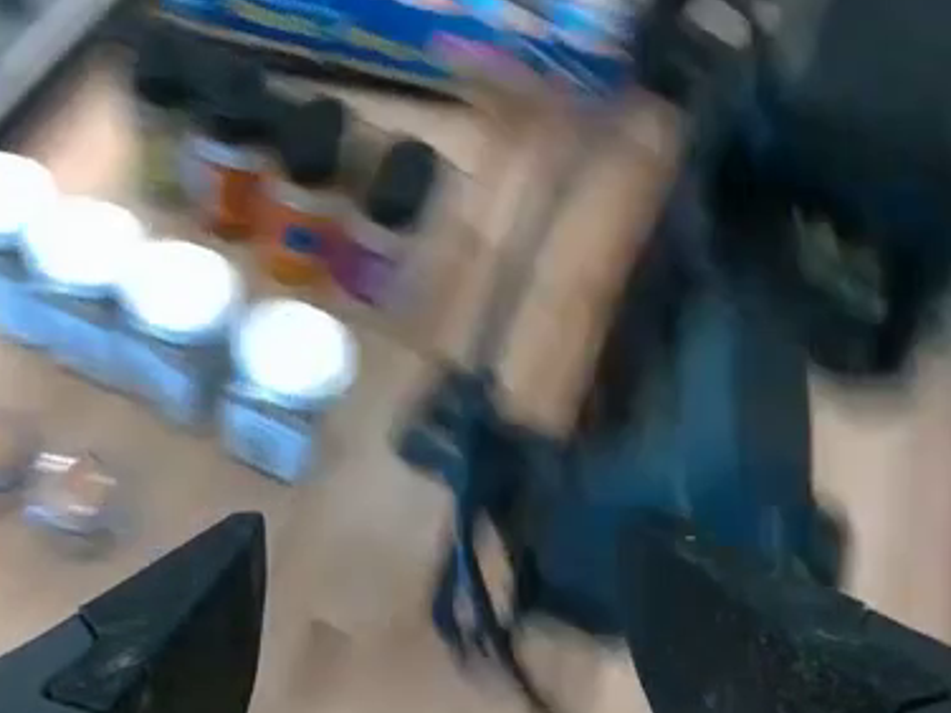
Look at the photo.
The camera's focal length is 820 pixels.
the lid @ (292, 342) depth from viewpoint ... 13.8 inches
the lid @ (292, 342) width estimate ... 2.1 inches
